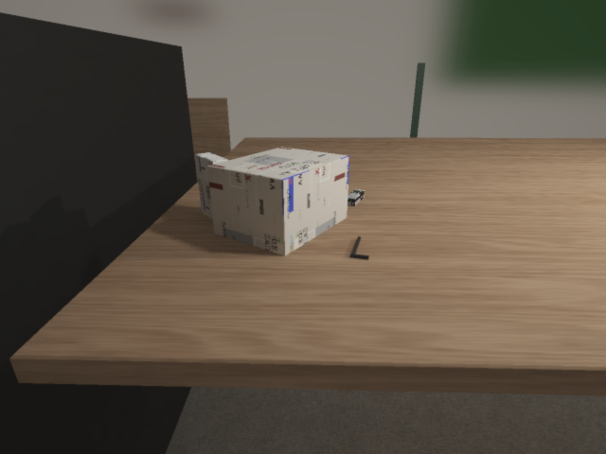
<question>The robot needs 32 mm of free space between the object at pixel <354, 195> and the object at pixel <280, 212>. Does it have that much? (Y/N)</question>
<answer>Y</answer>
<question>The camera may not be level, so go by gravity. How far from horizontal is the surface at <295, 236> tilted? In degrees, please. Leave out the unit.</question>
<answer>90</answer>
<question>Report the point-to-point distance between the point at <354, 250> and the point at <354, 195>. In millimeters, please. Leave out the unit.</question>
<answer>199</answer>
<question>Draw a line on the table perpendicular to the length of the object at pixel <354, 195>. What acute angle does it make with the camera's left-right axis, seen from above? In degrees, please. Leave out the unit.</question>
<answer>26</answer>
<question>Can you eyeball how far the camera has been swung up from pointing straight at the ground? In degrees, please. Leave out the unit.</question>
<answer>67</answer>
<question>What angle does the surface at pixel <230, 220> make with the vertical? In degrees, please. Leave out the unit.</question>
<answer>0</answer>
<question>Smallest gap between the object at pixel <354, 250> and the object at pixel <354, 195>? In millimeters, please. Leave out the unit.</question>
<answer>135</answer>
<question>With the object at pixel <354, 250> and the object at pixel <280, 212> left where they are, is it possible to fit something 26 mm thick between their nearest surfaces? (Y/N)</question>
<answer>Y</answer>
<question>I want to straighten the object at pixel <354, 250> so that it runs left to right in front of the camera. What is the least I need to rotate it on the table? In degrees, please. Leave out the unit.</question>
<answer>74</answer>
